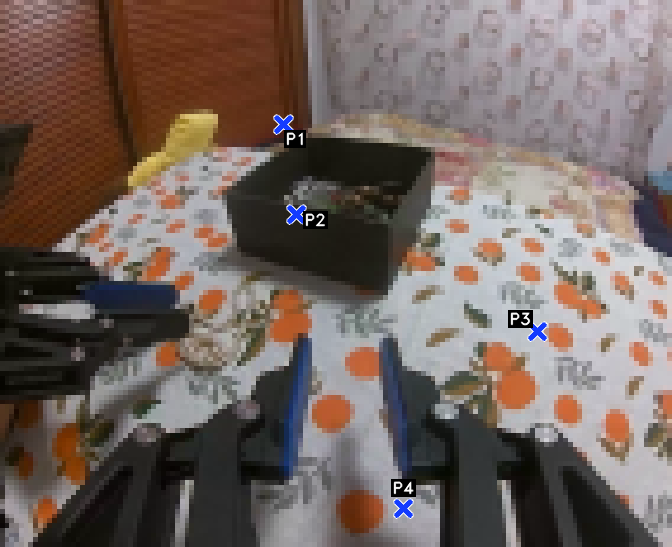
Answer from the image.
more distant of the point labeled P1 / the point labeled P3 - The point labeled P1
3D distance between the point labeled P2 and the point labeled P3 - 6.9 in
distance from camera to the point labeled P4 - 4.7 in
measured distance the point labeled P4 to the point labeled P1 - 54.4 in
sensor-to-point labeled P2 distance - 8.3 in
